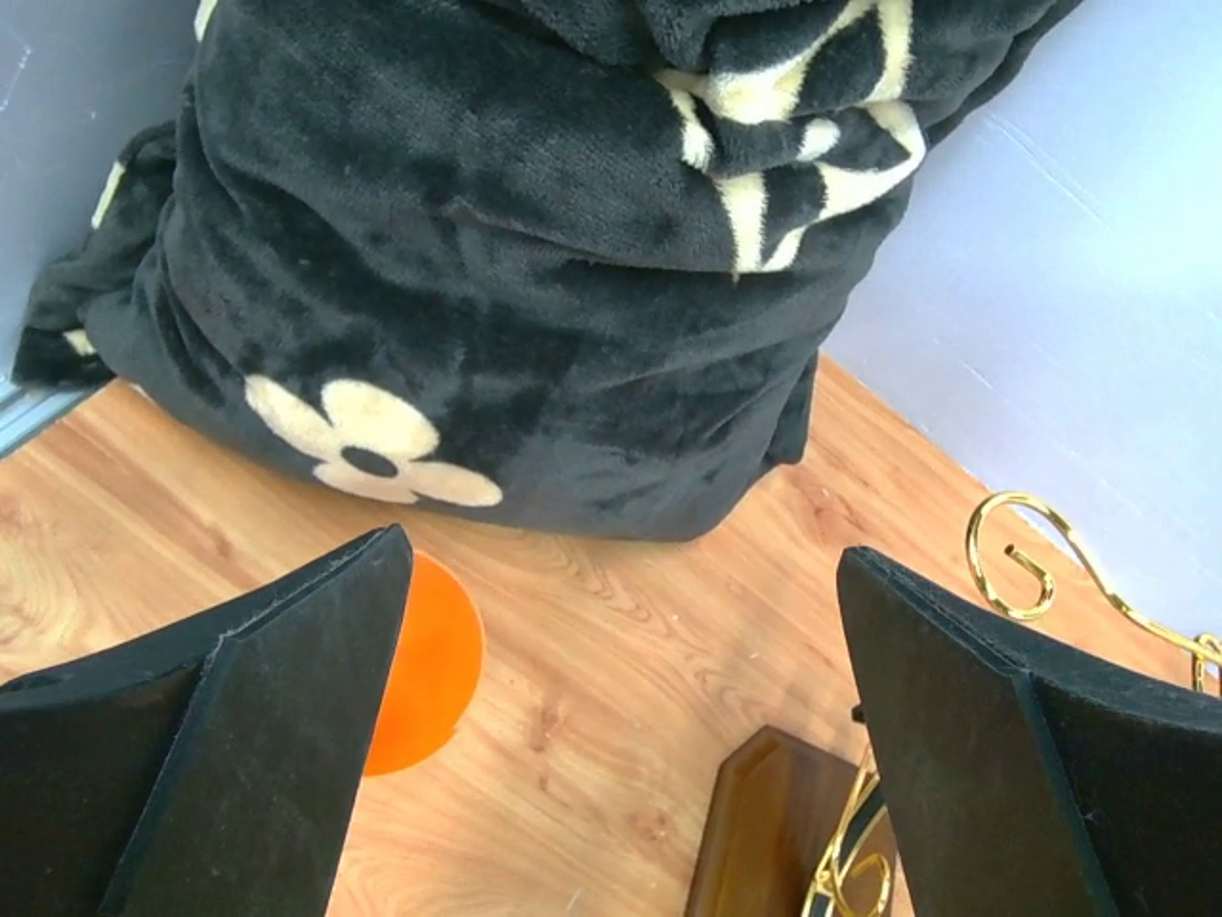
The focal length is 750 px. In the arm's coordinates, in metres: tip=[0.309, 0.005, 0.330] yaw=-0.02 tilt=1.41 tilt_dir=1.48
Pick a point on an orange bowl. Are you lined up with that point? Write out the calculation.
Orange bowl: pixel (440, 658)
Where the gripper would land if lowered vertically: (443, 706)
Gap right in the image ≈ -0.003 m
Gap up in the image ≈ 0.018 m
Image right, in the arm's axes = (cos(yaw), sin(yaw)) = (cos(-0.02), sin(-0.02)) = (1.000, -0.020)
Image up, in the arm's axes = (-sin(yaw), cos(yaw)) = (0.020, 1.000)
Move = gap right × image right + gap up × image up = -0.003 × (1.000, -0.020) + 0.018 × (0.020, 1.000) = (-0.003, 0.018) m
Target = tip + move = (0.309, 0.005) + (-0.003, 0.018) = (0.306, 0.023) m
Distance to move = √((-0.003)² + 0.018²) = 0.018 m
Lined up (within 0.02 m)? 0.018 < 0.02, so yes
